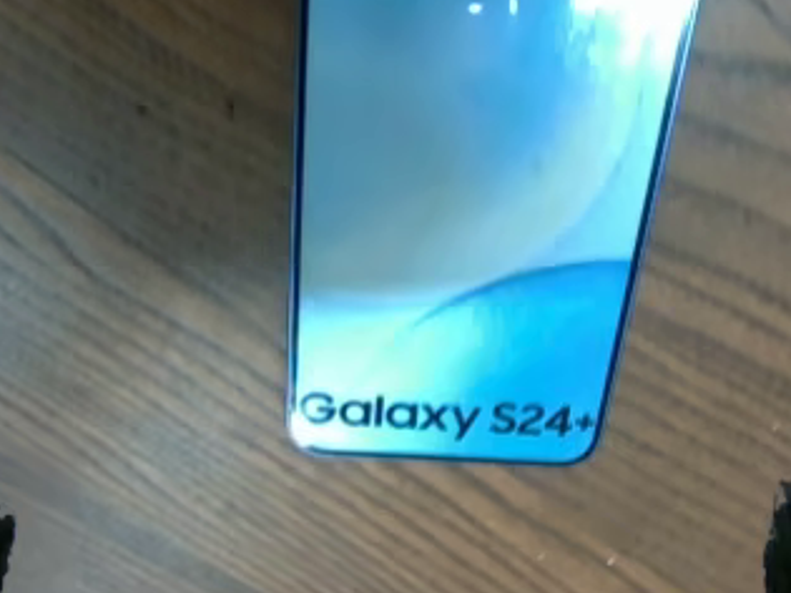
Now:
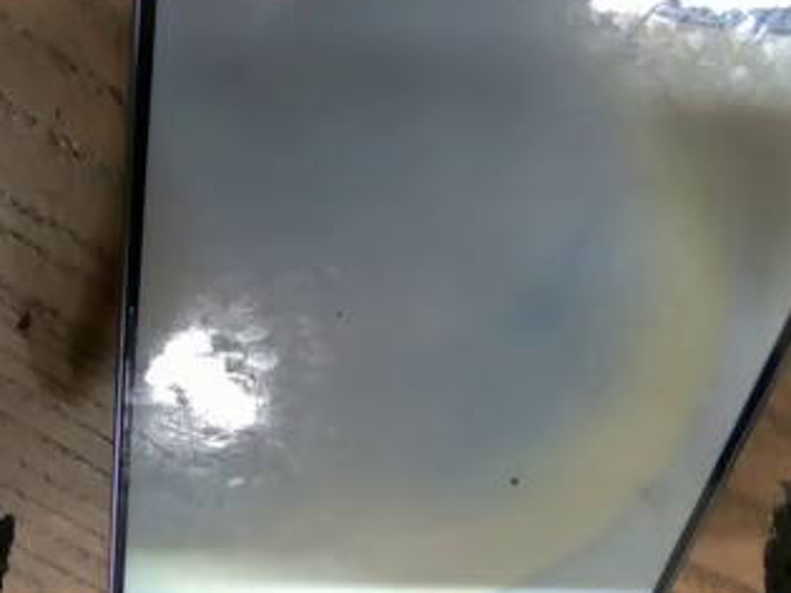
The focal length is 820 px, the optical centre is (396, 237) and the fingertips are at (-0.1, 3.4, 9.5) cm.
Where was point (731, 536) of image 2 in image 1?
[685, 218]
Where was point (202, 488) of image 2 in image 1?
[343, 201]
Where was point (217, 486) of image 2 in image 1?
[345, 206]
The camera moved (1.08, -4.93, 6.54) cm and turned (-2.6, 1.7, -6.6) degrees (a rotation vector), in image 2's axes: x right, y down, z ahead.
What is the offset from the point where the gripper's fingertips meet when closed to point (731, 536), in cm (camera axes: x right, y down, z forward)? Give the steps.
Same point in image 1: (685, 218)
Lens distortion: small
With the camera's turn undone = (685, 218) rotated by (2.6, -1.7, 6.6) degrees = (661, 213)
Shift in y = 213 − 536 = -323 px
Pixels from centre = 213 − 237 = -24 px
Depth = (focal length × move down − pixels from centre × move ahead) ÷ shift = (820 × (-4.93) − (-24) × 6.54) ÷ (-323) = (-4042.6 − (-156.96)) ÷ (-323) = -3885.64 ÷ (-323) = 12.0 cm
Right of the camera = (x − centre x) × depth ÷ focal length = (731 − 396) × 12.0 ÷ 820 = 4.9 cm
Down from the camera = (y − centre y) × depth ÷ focal length = (536 − 237) × 12.0 ÷ 820 = 4.4 cm
From the fingertips = (right, down, depth) − fingertips = (4.9, 4.4, 12.0) − (-0.1, 3.4, 9.5) = (5.0, 1.0, 2.5) cm
Between the fingers? no
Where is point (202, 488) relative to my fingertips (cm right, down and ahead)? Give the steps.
Same point in image 1: (343, 201)
Lens distortion: small
With the camera's turn undone = (343, 201) rotated by (2.6, -1.7, 6.6) degrees = (325, 156)
Shift in y = 156 − 488 = -332 px
Pixels from centre = 156 − 237 = -81 px
Depth = (focal length × move down − pixels from centre × move ahead) ÷ shift = (820 × (-4.93) − (-81) × 6.54) ÷ (-332) = (-4042.6 − (-529.74)) ÷ (-332) = -3512.86 ÷ (-332) = 10.6 cm
Right of the camera = (x − centre x) × depth ÷ focal length = (202 − 396) × 10.6 ÷ 820 = -2.5 cm
Down from the camera = (y − centre y) × depth ÷ focal length = (488 − 237) × 10.6 ÷ 820 = 3.2 cm
From the fingertips = (right, down, depth) − fingertips = (-2.5, 3.2, 10.6) − (-0.1, 3.4, 9.5) = (-2.4, -0.2, 1.1) cm
Between the fingers? maybe
